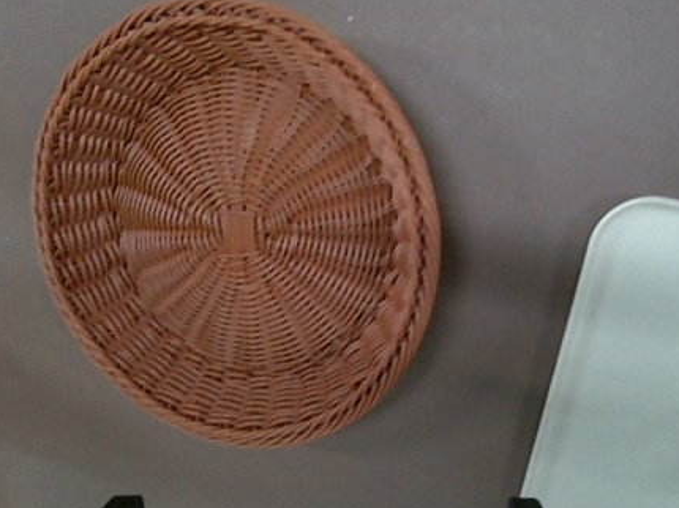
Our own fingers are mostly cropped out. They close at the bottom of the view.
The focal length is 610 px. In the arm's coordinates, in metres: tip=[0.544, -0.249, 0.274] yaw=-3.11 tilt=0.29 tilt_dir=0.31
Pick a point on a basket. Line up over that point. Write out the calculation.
Basket: pixel (237, 220)
Going straight down, the gripper lands at: (467, 290)
Offset right in the image ≈ -0.162 m
Offset up in the image ≈ 0.046 m
Image right, in the arm's axes = (cos(yaw), sin(yaw)) = (cos(-3.11), sin(-3.11)) = (-1.000, -0.032)
Image up, in the arm's axes = (-sin(yaw), cos(yaw)) = (0.032, -1.000)
Move = offset right × image right + offset up × image up = -0.162 × (-1.000, -0.032) + 0.046 × (0.032, -1.000) = (0.163, -0.041) m
New position = tip + move = (0.544, -0.249) + (0.163, -0.041) = (0.707, -0.290) m
Length of the move = √(0.163² + (-0.041)²) = 0.168 m
Lined up to begin with (within 0.02 m)? 0.168 ≥ 0.02, so no
